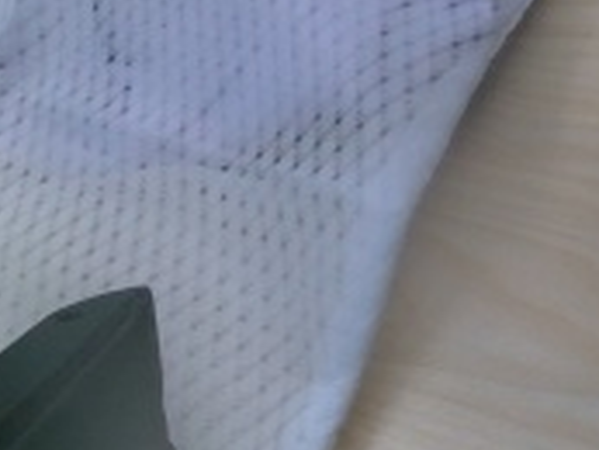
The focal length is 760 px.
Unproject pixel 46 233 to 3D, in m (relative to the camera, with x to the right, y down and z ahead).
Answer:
(-0.070, 0.003, 0.227)

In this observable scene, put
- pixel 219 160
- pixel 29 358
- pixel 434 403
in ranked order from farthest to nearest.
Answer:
pixel 219 160 > pixel 434 403 > pixel 29 358

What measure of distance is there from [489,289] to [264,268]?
2.21 inches

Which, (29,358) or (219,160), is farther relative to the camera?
(219,160)

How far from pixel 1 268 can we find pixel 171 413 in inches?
2.98

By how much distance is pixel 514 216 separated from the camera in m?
0.189

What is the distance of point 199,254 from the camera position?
0.202 meters

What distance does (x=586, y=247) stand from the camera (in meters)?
0.177

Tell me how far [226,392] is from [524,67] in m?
0.126

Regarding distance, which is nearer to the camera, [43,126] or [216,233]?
[216,233]

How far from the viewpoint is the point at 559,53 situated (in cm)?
21.7

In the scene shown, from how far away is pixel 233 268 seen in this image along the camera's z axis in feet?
0.643

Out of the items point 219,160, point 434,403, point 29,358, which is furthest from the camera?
point 219,160

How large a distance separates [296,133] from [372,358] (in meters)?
0.064

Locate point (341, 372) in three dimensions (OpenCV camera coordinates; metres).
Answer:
(0.010, 0.033, 0.170)

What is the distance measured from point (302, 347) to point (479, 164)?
7.1 cm

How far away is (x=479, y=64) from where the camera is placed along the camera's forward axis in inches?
7.71

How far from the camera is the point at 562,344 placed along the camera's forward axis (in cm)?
16.5

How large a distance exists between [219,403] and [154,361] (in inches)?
3.49

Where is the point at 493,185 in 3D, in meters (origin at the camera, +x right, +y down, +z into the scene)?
(0.052, -0.011, 0.198)

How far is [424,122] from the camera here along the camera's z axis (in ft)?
0.622

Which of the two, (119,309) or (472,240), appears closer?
(119,309)

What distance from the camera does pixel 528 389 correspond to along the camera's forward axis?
16.2 cm
